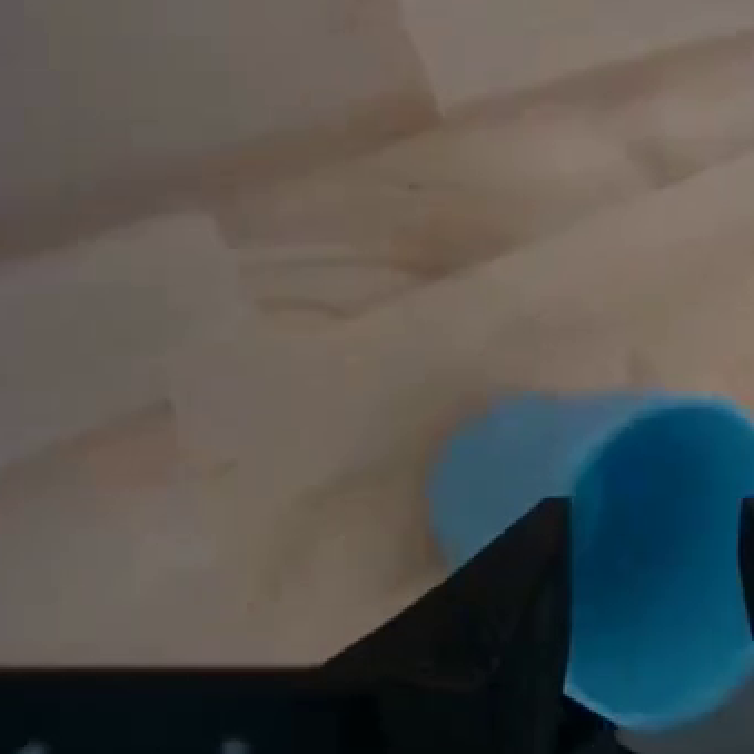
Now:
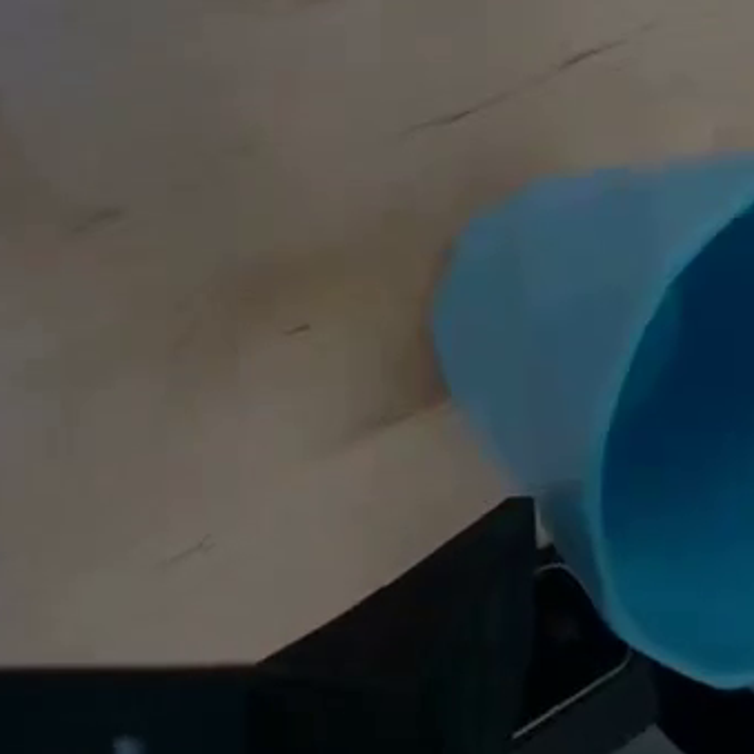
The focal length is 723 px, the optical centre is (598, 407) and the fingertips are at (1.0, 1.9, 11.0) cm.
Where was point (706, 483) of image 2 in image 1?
[634, 601]
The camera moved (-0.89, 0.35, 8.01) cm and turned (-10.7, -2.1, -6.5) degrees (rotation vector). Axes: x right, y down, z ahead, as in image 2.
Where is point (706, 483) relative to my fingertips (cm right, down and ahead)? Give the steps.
Same point in image 1: (634, 601)
Lens distortion: small
Corrected for the turn = (634, 601) rotated by (10.7, 2.1, 6.5) degrees = (645, 466)
Parallax in x = 645 - 706 = -61 px
Pixels from centre = 645 - 598 = 47 px
Depth = (focal length * move right - pixels from centre * move ahead) / parallax = (723 * (-0.89) - 47 * 8.01) / (-61) = (-643.47 - 376.47) / (-61) = -1019.94 / (-61) = 16.7 cm
Right of the camera = (x - centre x) * depth / focal length = (706 - 598) * 16.7 / 723 = 2.5 cm
Down from the camera = (y - centre y) * depth / focal length = (483 - 407) * 16.7 / 723 = 1.8 cm
From the fingertips = (right, down, depth) - fingertips = (2.5, 1.8, 16.7) - (1.0, 1.9, 11.0) = (1.5, -0.1, 5.7) cm
Between the fingers? no
